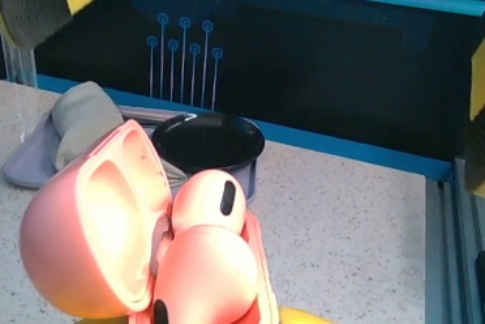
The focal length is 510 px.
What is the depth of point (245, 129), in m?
0.699
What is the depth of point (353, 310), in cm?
46.4
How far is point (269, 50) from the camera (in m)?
0.745
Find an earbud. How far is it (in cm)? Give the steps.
Position in the image: (206, 278)
Opposite edges: (156, 281), (256, 287)
Span in the image = sqrt((256 - 156)**2 + (287 - 281)**2) = 100 px
Real span ~ 1.4 cm
Depth = focal length * real span / span in the image = 510 * 1.4 / 100 = 7.1 cm
